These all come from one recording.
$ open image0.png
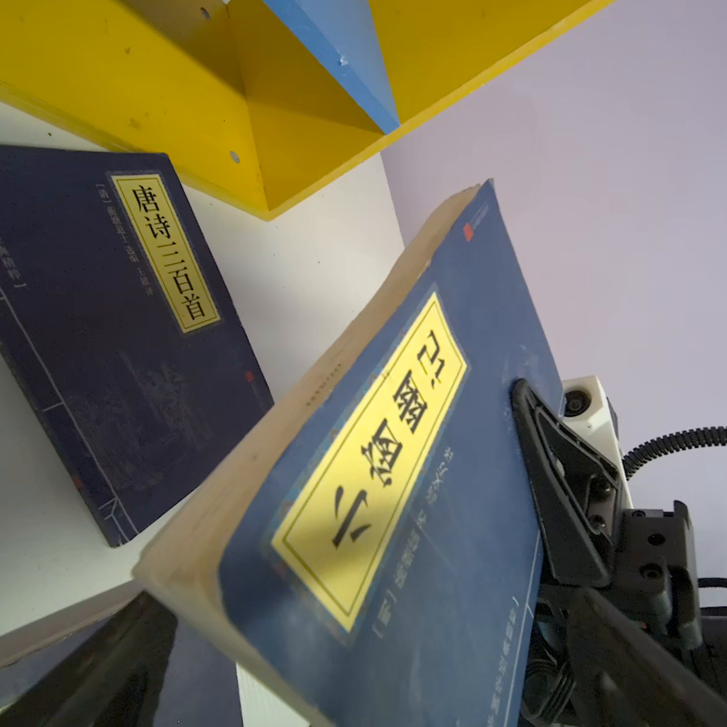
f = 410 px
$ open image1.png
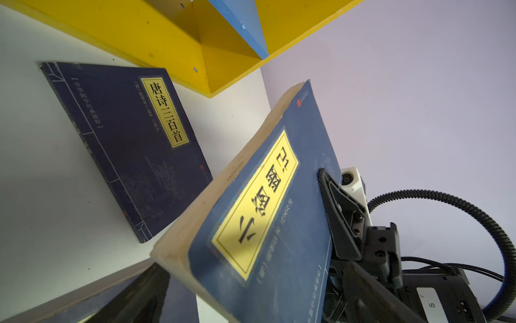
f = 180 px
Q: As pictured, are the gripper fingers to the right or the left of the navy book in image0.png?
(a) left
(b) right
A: (b)
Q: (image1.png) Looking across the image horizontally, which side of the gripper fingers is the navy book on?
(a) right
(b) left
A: (b)
